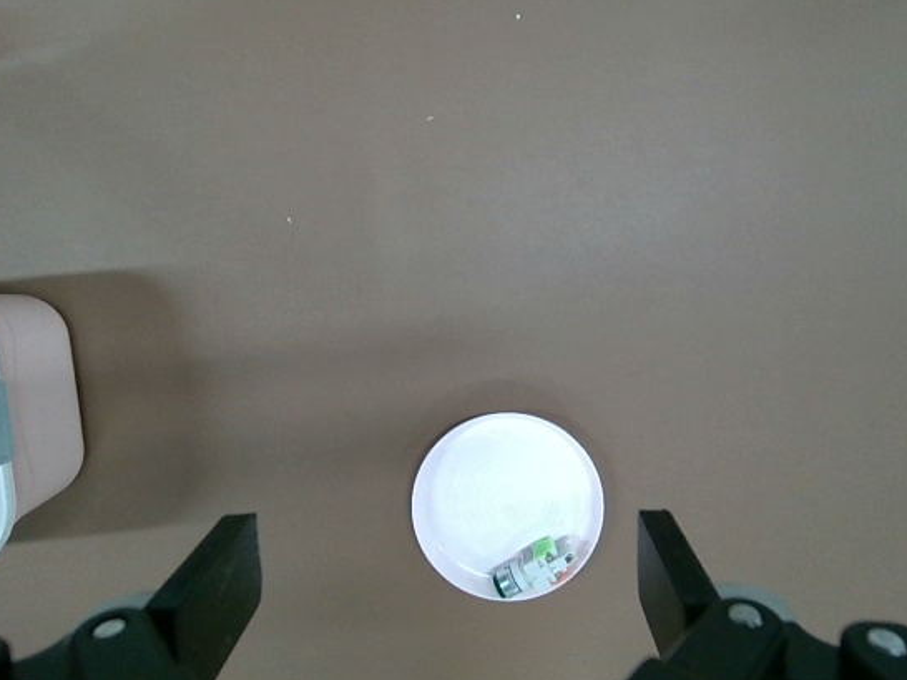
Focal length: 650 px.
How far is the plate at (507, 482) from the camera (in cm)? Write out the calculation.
True size ≈ 18.4 cm
Edges: (412, 507), (603, 507)
Size in the image = 603 - 412 = 191 px
Depth = focal length × true size / size in the image = 650 × 18.4 / 191 = 62.6 cm
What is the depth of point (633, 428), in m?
0.627
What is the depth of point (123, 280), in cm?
62.6
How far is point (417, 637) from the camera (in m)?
0.637
